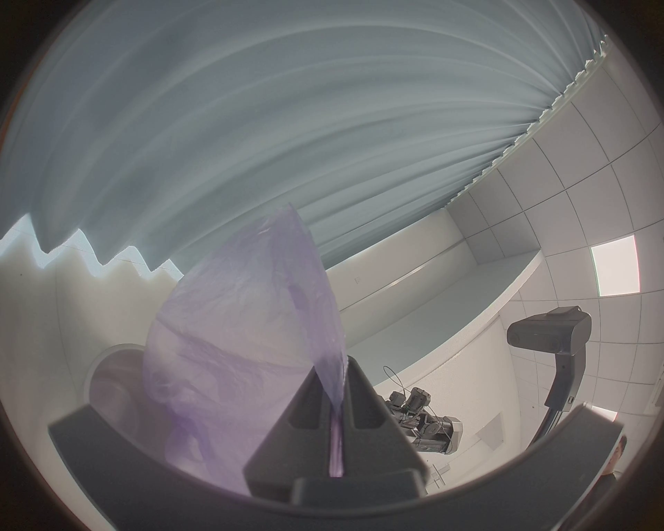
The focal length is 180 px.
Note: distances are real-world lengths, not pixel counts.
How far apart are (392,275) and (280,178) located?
2042mm

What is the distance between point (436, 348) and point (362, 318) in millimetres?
1189

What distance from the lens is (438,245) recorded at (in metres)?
2.226

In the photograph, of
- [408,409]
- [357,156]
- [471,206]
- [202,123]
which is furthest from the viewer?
[471,206]

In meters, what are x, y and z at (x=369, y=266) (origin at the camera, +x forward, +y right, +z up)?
(2.313, 0.510, -0.013)

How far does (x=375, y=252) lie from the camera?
230.8 cm

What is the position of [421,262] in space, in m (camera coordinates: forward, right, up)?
(2.246, 1.207, 0.038)

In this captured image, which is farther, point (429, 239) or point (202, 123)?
point (429, 239)

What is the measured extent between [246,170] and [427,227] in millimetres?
2390

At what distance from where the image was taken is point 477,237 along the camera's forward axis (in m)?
1.930

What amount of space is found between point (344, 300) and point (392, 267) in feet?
2.515

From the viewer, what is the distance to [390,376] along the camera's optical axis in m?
1.170

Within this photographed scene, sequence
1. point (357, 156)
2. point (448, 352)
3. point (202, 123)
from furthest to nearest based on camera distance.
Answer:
point (448, 352) > point (357, 156) > point (202, 123)

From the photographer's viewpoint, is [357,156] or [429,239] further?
[429,239]

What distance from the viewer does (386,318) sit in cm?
225.4

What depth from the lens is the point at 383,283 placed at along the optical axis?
2290mm

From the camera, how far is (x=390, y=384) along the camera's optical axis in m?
1.163

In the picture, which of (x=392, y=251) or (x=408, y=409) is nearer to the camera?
(x=408, y=409)

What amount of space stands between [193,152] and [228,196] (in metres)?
0.189

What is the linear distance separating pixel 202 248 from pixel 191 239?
4.36 inches

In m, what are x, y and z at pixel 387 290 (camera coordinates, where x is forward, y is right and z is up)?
(2.278, 0.747, -0.330)

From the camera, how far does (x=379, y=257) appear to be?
2.302 meters

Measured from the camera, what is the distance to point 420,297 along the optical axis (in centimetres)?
223.0
